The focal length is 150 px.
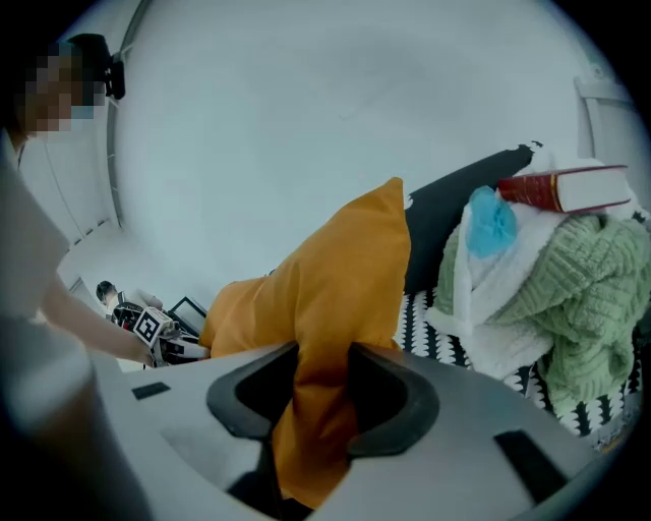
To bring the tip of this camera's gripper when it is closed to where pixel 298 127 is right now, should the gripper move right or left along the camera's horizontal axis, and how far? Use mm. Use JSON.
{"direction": "left", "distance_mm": 79}

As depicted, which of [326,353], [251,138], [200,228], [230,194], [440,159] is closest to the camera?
[326,353]

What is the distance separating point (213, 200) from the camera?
2.110 ft

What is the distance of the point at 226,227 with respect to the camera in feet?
2.379

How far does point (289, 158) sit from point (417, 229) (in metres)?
0.463

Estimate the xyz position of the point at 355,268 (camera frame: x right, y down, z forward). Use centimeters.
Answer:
(1.9, 0.3, 9.8)

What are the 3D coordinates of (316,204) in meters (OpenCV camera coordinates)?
(-0.034, -0.213, 0.525)

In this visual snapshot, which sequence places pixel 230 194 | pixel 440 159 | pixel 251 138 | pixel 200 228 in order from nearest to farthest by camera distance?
pixel 440 159 < pixel 251 138 < pixel 230 194 < pixel 200 228

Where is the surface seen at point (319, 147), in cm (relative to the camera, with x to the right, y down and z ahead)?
(-2.0, -35.9, 40.6)

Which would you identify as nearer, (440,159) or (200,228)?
(440,159)

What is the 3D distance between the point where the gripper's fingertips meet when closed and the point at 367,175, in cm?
47.1

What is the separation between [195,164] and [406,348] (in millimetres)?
1131

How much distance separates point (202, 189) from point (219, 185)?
145mm

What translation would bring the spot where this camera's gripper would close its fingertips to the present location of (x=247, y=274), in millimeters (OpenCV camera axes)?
(-493, 13, 806)

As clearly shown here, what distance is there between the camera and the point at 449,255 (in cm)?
31.6

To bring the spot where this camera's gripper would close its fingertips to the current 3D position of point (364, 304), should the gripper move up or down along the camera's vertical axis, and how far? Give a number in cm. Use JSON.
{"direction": "up", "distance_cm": 2.7}

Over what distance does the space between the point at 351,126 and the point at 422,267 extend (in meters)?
0.464

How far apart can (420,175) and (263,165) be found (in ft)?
1.721

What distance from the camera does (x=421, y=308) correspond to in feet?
1.419

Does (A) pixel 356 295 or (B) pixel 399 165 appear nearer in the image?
(A) pixel 356 295

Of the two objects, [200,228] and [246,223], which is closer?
[246,223]

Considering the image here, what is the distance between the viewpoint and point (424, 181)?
0.380 m

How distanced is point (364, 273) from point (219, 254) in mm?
1081

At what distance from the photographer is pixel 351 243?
0.333ft

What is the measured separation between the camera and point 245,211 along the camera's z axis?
0.626m

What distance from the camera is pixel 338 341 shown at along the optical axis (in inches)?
3.42

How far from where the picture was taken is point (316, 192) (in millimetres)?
501
